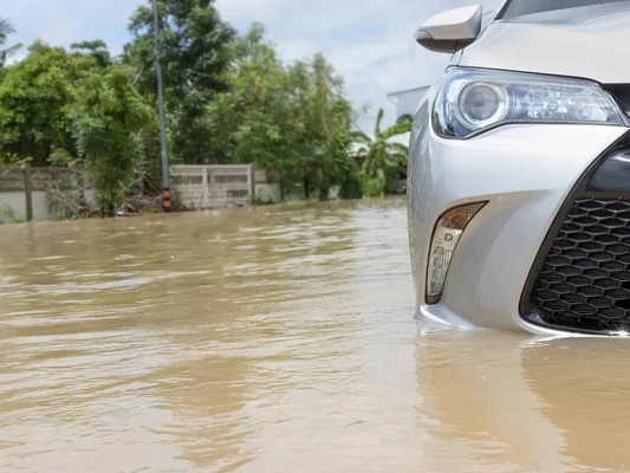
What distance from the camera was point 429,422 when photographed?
2028mm

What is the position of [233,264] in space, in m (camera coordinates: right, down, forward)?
(-0.61, 0.21, 6.73)

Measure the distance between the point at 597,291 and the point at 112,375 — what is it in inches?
57.9

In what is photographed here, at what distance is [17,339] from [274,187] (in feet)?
101

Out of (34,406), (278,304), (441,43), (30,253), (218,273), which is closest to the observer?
(34,406)

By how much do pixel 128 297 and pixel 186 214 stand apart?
1834cm

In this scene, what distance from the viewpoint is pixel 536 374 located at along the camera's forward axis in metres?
2.39

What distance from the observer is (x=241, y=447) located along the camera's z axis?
1.91 m

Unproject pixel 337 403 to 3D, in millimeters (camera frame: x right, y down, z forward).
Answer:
(56, 417, 2234)

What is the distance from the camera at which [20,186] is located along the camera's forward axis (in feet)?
80.8

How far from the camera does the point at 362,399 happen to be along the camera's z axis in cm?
227

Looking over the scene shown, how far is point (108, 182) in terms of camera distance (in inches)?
937

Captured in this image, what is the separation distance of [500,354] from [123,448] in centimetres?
117

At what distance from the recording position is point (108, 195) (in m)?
23.9

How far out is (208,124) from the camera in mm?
35869

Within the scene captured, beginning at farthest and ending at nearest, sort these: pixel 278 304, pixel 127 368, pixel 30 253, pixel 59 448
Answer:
pixel 30 253 > pixel 278 304 > pixel 127 368 > pixel 59 448

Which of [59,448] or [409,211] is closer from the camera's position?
[59,448]

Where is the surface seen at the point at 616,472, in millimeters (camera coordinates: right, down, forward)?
(544, 426, 1612)

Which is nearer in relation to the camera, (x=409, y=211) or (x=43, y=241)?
(x=409, y=211)

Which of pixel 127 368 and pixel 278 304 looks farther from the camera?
pixel 278 304

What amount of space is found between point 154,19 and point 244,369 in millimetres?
29024

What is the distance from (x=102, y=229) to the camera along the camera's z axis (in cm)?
1458

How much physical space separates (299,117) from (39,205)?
12.8m
